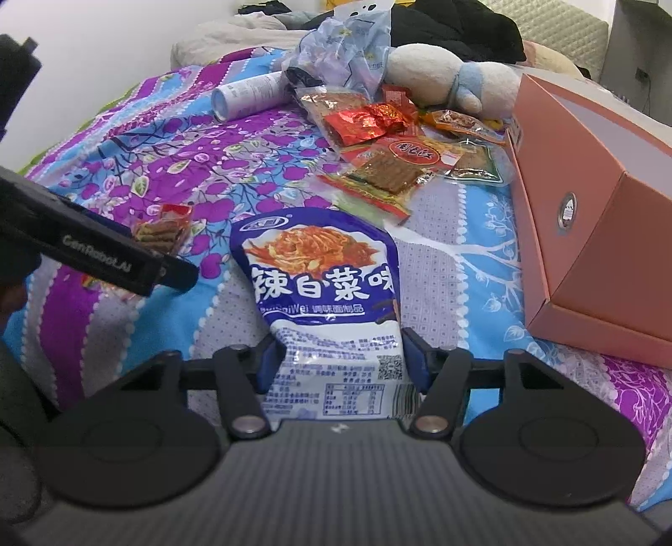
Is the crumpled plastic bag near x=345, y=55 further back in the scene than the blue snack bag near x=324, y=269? yes
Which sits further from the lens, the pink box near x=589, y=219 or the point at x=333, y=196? That's the point at x=333, y=196.
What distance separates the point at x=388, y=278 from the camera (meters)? Roughly 0.156 meters from the viewpoint.
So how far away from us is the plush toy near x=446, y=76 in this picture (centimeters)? Maybe 37.8 centimeters.
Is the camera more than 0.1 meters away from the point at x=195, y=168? yes
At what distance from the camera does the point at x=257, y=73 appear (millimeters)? It's about 489 millimeters away.
